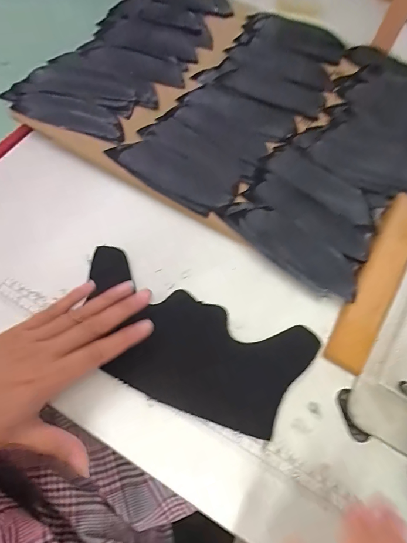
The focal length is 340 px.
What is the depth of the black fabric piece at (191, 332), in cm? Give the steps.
Edge pixels: (89, 268), (311, 363)
Real span: about 21.3 cm
Span in pixels = sqrt((311 - 89)^2 + (363 - 268)^2) = 241 px
Depth = focal length * real span / span in pixels = 340 * 21.3 / 241 = 30.0 cm
